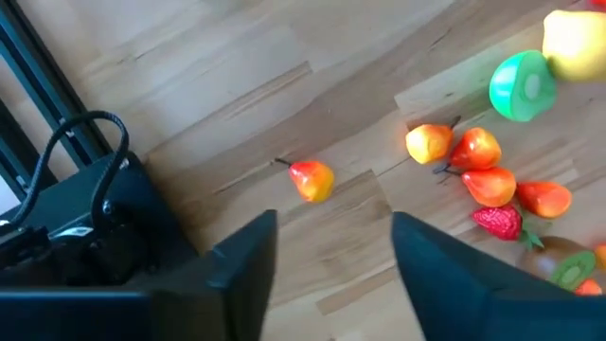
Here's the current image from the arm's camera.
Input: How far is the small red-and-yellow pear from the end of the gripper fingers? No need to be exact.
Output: Roughly 120 millimetres
